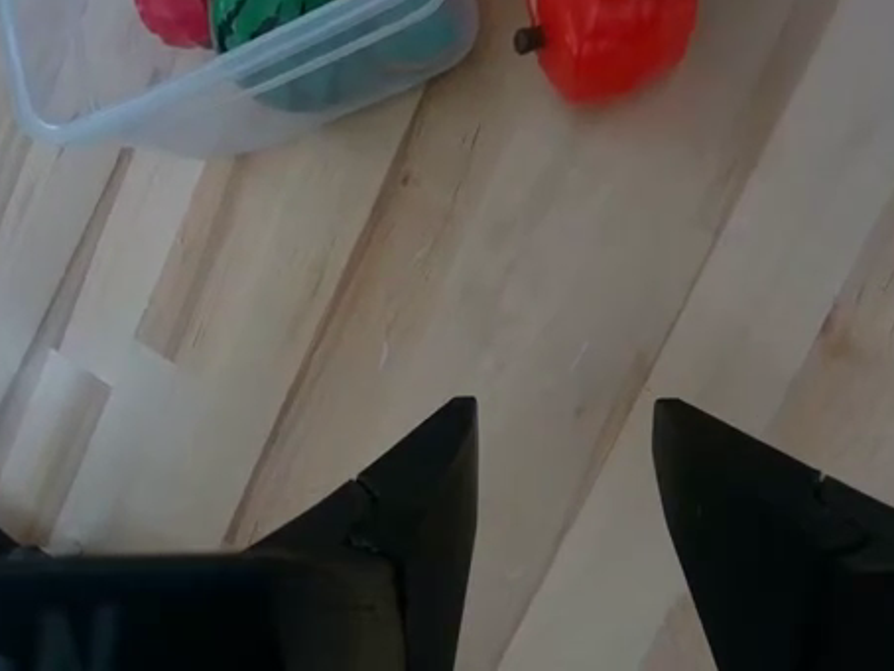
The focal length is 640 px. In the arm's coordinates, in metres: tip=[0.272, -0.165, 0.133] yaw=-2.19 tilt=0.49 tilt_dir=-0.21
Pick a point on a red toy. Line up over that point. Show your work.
Red toy: pixel (609, 26)
Spot straight below the gripper: (617, 406)
Offset right in the picture ≈ 0.003 m
Offset up in the picture ≈ 0.131 m
Picture right, in the arm's axes = (cos(yaw), sin(yaw)) = (cos(-2.19), sin(-2.19)) = (-0.580, -0.814)
Picture up, in the arm's axes = (-sin(yaw), cos(yaw)) = (0.814, -0.580)
Move = offset right × picture right + offset up × picture up = 0.003 × (-0.580, -0.814) + 0.131 × (0.814, -0.580) = (0.105, -0.078) m
Target = tip + move = (0.272, -0.165) + (0.105, -0.078) = (0.377, -0.243) m
Distance to move = √(0.105² + (-0.078)²) = 0.131 m
Lined up to begin with (within 0.02 m)? 0.131 ≥ 0.02, so no
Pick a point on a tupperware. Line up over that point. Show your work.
Tupperware: pixel (213, 99)
Spot straight below the gripper: (617, 406)
Offset right in the picture ≈ -0.136 m
Offset up in the picture ≈ 0.112 m
Picture right, in the arm's axes = (cos(yaw), sin(yaw)) = (cos(-2.19), sin(-2.19)) = (-0.580, -0.814)
Picture up, in the arm's axes = (-sin(yaw), cos(yaw)) = (0.814, -0.580)
Move = offset right × picture right + offset up × picture up = -0.136 × (-0.580, -0.814) + 0.112 × (0.814, -0.580) = (0.170, 0.046) m
Target = tip + move = (0.272, -0.165) + (0.170, 0.046) = (0.442, -0.119) m
Distance to move = √(0.170² + 0.046²) = 0.176 m
Lined up to begin with (within 0.02 m)? 0.176 ≥ 0.02, so no
